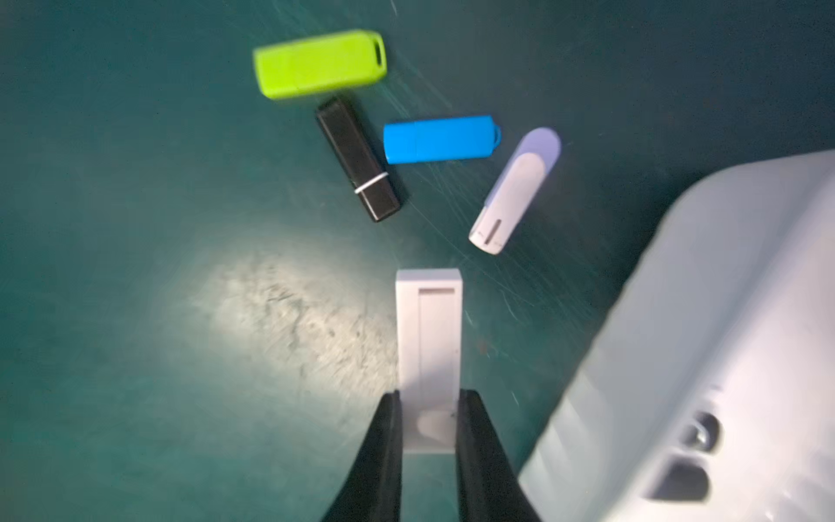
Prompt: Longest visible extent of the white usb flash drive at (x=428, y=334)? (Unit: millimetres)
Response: 52 mm

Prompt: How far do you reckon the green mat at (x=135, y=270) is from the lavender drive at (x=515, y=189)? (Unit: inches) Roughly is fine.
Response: 8 in

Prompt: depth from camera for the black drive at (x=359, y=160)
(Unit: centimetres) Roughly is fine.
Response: 14 cm

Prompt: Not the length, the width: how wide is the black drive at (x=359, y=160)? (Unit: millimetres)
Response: 17 mm

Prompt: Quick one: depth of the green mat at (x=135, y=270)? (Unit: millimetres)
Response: 157 mm

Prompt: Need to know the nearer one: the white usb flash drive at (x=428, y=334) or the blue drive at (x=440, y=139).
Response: the white usb flash drive

